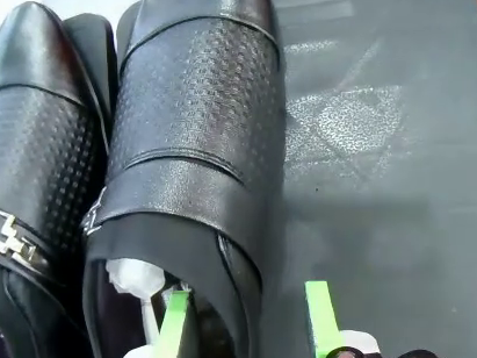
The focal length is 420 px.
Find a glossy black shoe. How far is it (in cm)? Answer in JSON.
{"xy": [193, 181], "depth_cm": 14.6}
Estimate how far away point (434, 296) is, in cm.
21.0
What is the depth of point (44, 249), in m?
0.181
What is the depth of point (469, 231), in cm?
20.4
